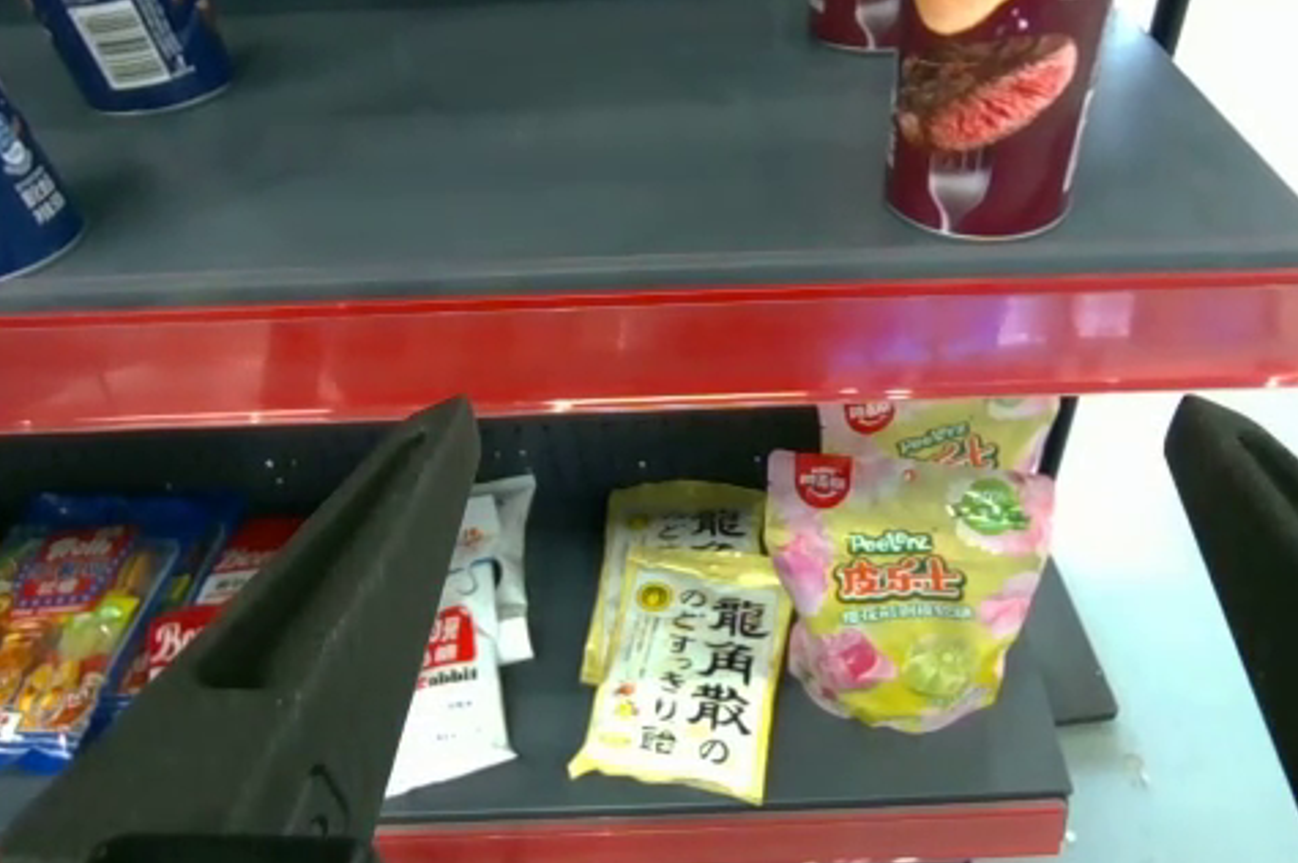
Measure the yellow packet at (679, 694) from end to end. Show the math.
Actual span ≈ 17.5 cm
Edges: (665, 783), (702, 551)
Apparent span = √((702 - 665)² + (783 - 551)²) = 235 px
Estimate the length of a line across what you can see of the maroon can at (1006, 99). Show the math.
Actual span ≈ 5.7 cm
Edges: (897, 90), (1087, 107)
Apparent span = √((1087 - 897)² + (107 - 90)²) = 191 px
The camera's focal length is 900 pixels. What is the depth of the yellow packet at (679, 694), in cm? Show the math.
Depth = focal length · actual span / apparent span = 900 · 17.5 / 235 = 67.0 cm
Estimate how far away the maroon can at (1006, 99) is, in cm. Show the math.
Depth = focal length · actual span / apparent span = 900 · 5.7 / 191 = 26.9 cm
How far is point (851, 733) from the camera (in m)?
0.632
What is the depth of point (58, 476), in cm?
75.8
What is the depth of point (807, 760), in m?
0.618
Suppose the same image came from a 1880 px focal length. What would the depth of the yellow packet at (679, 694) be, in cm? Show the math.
Depth = focal length · actual span / apparent span = 1880 · 17.5 / 235 = 140.0 cm
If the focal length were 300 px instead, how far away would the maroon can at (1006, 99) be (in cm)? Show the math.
Depth = focal length · actual span / apparent span = 300 · 5.7 / 191 = 9.0 cm
